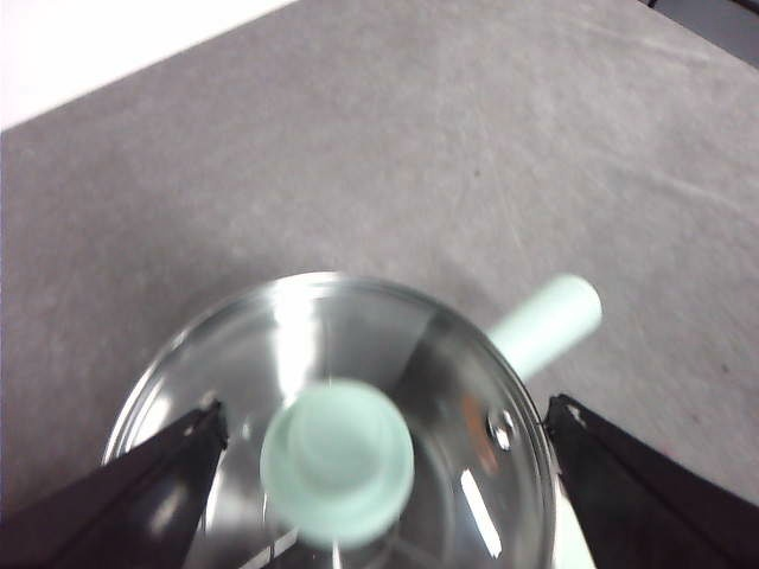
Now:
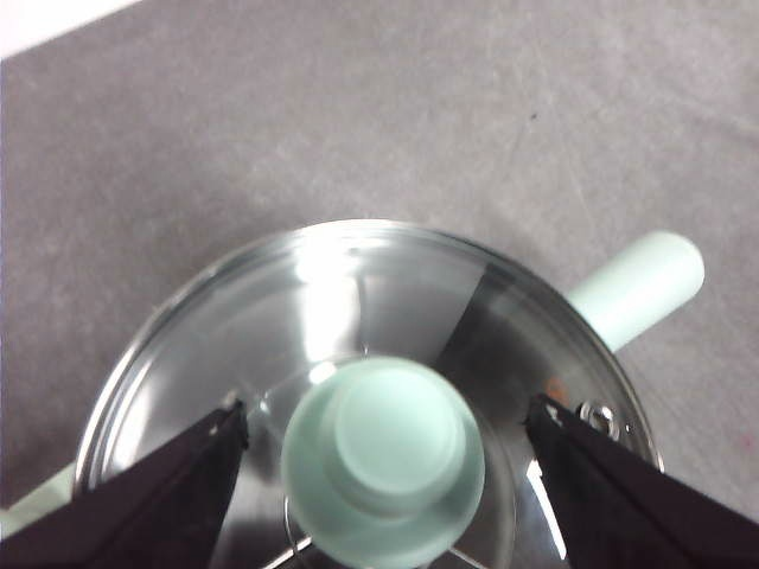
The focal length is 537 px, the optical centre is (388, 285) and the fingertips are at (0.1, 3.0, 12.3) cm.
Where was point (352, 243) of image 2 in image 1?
[318, 294]
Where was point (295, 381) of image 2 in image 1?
[270, 405]
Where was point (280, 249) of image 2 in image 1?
[258, 300]
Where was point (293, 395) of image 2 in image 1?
[270, 417]
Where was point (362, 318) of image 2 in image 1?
[327, 354]
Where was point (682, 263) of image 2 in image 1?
[581, 302]
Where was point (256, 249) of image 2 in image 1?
[235, 299]
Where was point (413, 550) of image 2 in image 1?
[361, 521]
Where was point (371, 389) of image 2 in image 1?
[328, 403]
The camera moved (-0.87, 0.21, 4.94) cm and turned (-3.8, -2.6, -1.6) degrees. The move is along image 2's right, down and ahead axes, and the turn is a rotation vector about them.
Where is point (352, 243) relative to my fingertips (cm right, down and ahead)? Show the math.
In image 1: (318, 294)
Lens distortion: small
With the camera's turn undone = (318, 294) rotated by (3.8, 2.6, 1.6) degrees = (343, 257)
Shift in y = 257 - 243 = 14 px
Pixels from centre = 257 - 285 = -28 px
Depth = (focal length * move down - pixels from centre * move ahead) / shift = (537 * 0.21 - (-28) * 4.94) / 14 = (112.77 - (-138.32)) / 14 = 251.09 / 14 = 17.9 cm
Right of the camera = (x - centre x) * depth / focal length = (352 - 388) * 17.9 / 537 = -1.2 cm
Down from the camera = (y - centre y) * depth / focal length = (243 - 285) * 17.9 / 537 = -1.4 cm
Offset = (right, down, depth) - fingertips = (-1.2, -1.4, 17.9) - (0.1, 3.0, 12.3) = (-1.3, -4.4, 5.6) cm
Between the fingers? no
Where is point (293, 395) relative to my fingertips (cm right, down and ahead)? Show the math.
In image 1: (270, 417)
Lens distortion: small
With the camera's turn undone = (270, 417) rotated by (3.8, 2.6, 1.6) degrees = (294, 376)
Shift in y = 376 - 395 = -19 px
Pixels from centre = 376 - 285 = 91 px
Depth = (focal length * move down - pixels from centre * move ahead) / shift = (537 * 0.21 - 91 * 4.94) / (-19) = (112.77 - 449.54) / (-19) = -336.77 / (-19) = 17.7 cm
Right of the camera = (x - centre x) * depth / focal length = (293 - 388) * 17.7 / 537 = -3.1 cm
Down from the camera = (y - centre y) * depth / focal length = (395 - 285) * 17.7 / 537 = 3.6 cm
Offset = (right, down, depth) - fingertips = (-3.1, 3.6, 17.7) - (0.1, 3.0, 12.3) = (-3.2, 0.6, 5.4) cm
Between the fingers? no
